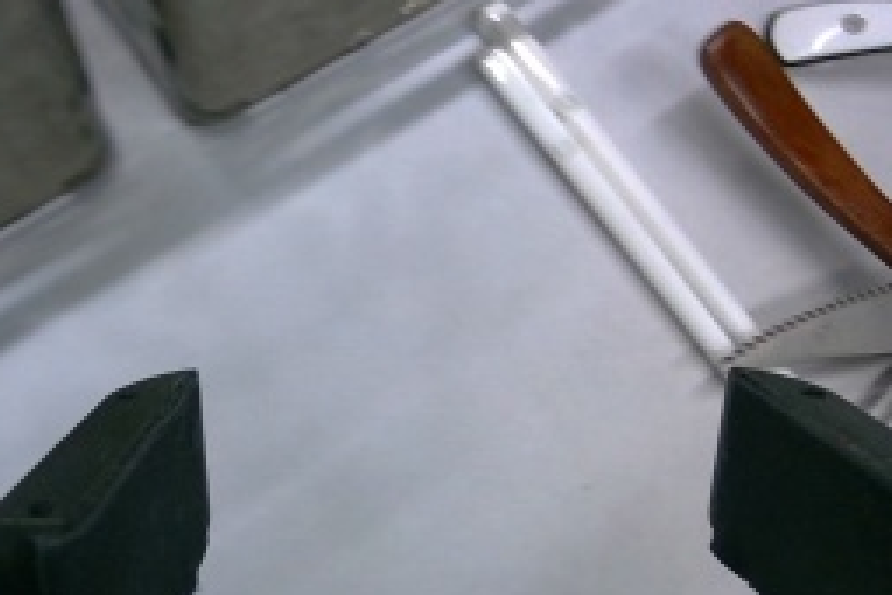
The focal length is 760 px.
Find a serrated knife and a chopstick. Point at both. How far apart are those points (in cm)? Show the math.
Serrated knife: at (872, 320), depth ≈ 18.7 cm
Chopstick: at (522, 75), depth ≈ 19.4 cm
Gap in the image plane ≈ 10.6 cm
Depth gap = 19.4 − 18.7 = 0.7 cm
Total distance = √(gap in the image plane² + depth gap²) = √(10.6² + 0.7²) = 10.6 cm
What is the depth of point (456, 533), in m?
0.169
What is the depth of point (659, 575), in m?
0.175
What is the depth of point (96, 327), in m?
0.165
